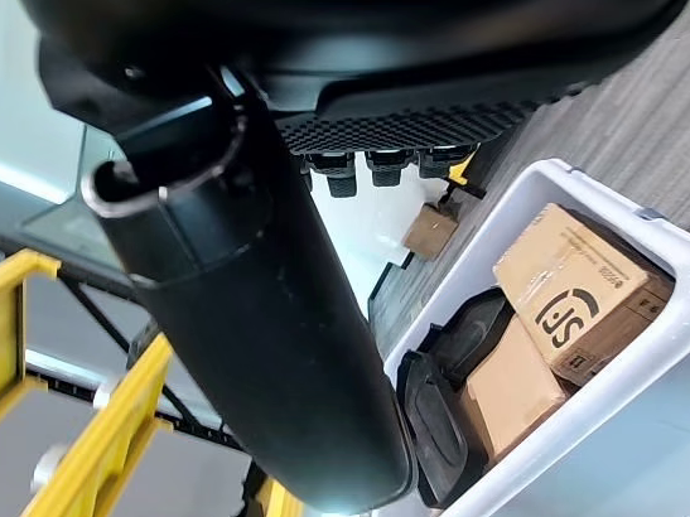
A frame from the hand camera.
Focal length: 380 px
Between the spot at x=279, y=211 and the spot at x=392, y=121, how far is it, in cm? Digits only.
3.1

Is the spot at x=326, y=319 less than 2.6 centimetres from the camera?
No.

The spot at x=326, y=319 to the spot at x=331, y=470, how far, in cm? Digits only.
3.3

